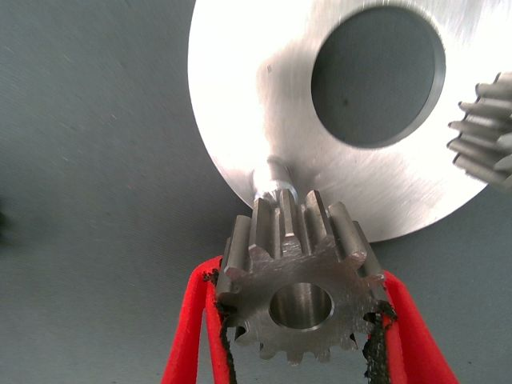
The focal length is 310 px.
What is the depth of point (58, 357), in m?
0.17
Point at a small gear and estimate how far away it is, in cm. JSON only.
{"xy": [301, 278], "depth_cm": 7.4}
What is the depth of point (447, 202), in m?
0.13
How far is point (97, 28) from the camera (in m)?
0.11
